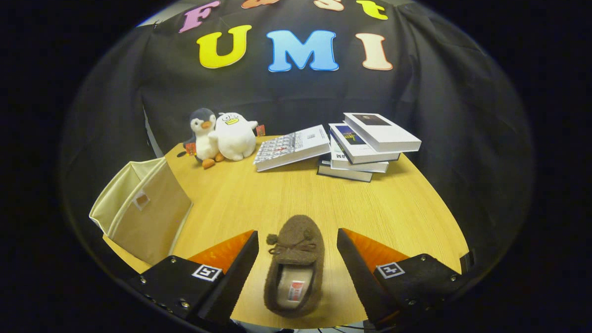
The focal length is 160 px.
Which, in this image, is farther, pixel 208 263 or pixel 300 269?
pixel 300 269

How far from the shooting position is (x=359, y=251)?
97 millimetres

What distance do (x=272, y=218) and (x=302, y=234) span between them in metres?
0.13

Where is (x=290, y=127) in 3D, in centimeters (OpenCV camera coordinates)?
(-2.8, -23.7, 83.5)

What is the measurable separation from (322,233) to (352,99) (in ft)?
2.38

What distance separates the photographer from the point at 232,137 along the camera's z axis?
517 millimetres

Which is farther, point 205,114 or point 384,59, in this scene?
point 384,59

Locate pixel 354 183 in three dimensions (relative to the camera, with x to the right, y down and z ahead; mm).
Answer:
(161, 55, 428)

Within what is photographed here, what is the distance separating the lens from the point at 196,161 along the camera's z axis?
58.1cm

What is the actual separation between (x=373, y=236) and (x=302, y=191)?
0.721 ft

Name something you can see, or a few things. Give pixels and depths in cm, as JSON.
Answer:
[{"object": "book", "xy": [293, 147], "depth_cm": 47.9}]

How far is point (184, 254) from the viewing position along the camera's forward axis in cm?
24.9

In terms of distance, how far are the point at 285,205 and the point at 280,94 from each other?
2.038ft

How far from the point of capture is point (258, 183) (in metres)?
0.45

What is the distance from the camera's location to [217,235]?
305 mm

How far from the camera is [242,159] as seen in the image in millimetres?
565

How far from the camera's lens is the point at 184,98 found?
2.193ft
